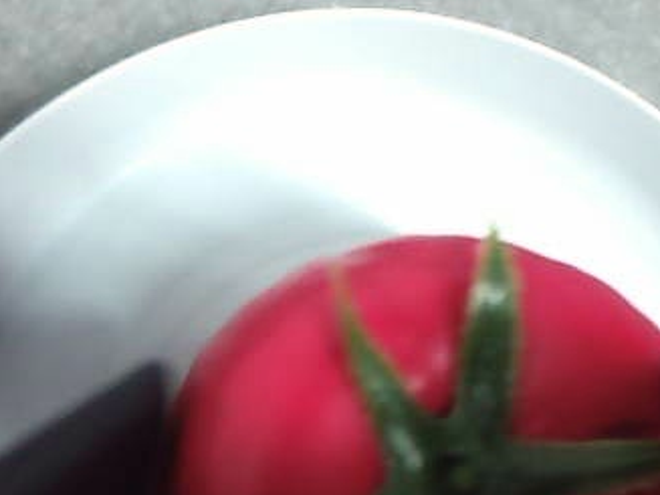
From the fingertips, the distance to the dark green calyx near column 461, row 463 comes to 0.8 inches.
